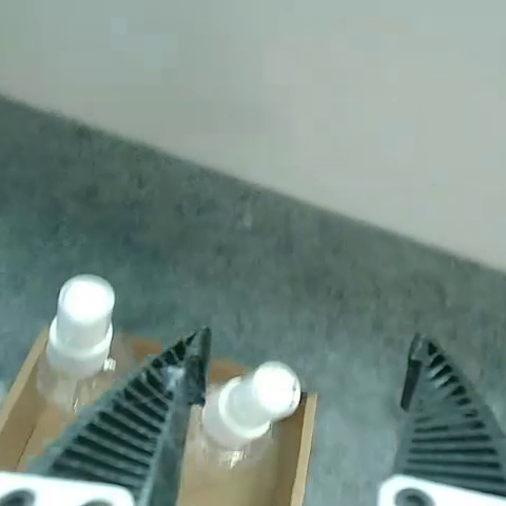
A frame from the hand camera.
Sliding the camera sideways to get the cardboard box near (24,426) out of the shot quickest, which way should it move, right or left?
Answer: right
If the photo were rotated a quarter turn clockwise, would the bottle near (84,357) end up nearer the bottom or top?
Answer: top
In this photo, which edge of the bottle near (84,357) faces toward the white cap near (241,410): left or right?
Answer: right
